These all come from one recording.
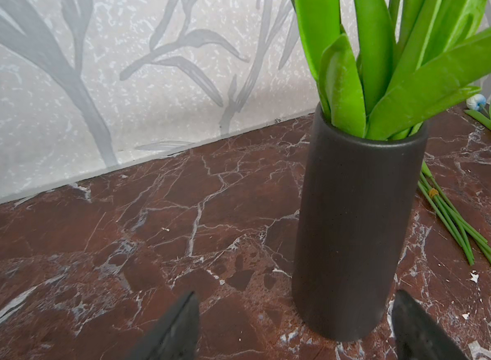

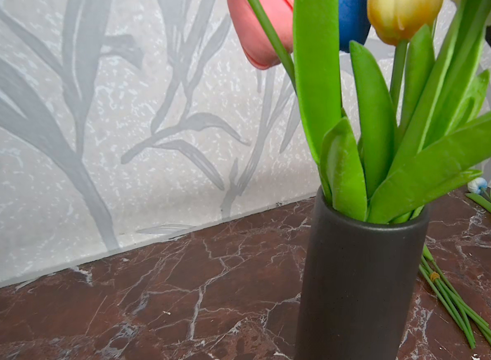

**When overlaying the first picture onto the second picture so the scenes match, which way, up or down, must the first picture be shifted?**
down

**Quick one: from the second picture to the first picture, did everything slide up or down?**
up

